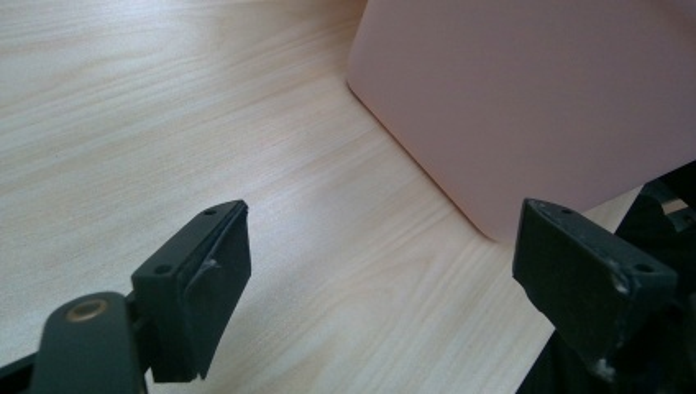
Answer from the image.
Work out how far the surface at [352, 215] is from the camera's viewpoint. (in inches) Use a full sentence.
The surface at [352, 215] is at a depth of 7.7 inches.
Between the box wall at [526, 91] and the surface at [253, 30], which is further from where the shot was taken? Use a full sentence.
Measured from the camera, the farther of the surface at [253, 30] and the box wall at [526, 91] is the surface at [253, 30].
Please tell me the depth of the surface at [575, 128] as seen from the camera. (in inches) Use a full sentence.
As far as I can tell, the surface at [575, 128] is 5.9 inches from the camera.
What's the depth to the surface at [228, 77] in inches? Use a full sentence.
From the lens, the surface at [228, 77] is about 8.3 inches away.
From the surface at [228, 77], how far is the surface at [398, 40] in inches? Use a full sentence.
The straight-line distance between the surface at [228, 77] and the surface at [398, 40] is 3.9 inches.
